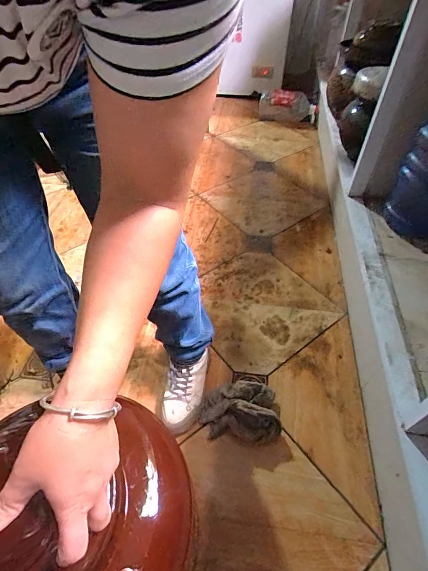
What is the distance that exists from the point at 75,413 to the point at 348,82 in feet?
5.32

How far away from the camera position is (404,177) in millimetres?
1018

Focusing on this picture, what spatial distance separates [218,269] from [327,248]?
45.7 cm

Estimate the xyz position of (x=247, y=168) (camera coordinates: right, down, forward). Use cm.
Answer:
(19.4, -68.5, 194.2)

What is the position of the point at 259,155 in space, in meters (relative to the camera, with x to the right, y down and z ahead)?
(0.279, -0.793, 2.022)

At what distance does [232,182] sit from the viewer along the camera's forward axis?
1.70m

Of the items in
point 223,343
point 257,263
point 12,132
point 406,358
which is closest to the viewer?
point 12,132

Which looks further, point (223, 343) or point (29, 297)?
point (223, 343)

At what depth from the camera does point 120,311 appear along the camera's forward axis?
291 millimetres

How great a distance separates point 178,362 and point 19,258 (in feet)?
1.49

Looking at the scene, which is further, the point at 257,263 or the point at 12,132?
the point at 257,263

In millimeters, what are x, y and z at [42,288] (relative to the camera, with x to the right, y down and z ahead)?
(-318, 6, 612)

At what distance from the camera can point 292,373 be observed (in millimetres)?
944

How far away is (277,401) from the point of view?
3.059 ft

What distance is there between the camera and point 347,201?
1.23 metres

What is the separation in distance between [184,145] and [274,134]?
6.734 feet

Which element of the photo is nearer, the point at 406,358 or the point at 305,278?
the point at 406,358

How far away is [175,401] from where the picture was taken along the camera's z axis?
2.891 ft

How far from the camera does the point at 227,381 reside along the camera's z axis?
0.95 m

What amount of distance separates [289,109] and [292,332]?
5.579 feet

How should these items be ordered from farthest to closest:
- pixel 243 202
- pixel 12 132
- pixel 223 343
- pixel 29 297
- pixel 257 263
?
1. pixel 243 202
2. pixel 257 263
3. pixel 223 343
4. pixel 29 297
5. pixel 12 132

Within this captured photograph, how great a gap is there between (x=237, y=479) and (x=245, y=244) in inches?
34.70

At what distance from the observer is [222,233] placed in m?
1.42
